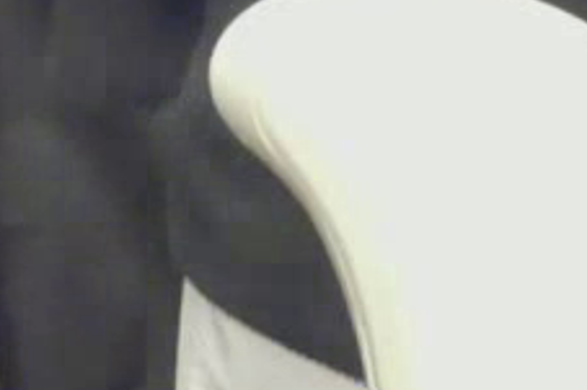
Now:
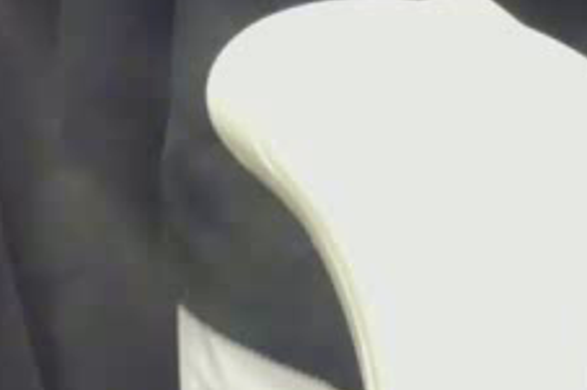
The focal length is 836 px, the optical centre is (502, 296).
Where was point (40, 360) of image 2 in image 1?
out of view
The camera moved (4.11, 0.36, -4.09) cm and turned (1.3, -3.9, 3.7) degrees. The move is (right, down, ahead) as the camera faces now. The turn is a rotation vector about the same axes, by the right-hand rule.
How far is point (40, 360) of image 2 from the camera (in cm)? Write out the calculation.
In image 1: out of view, so can't triangulate
Estimated depth: about 107.6 cm
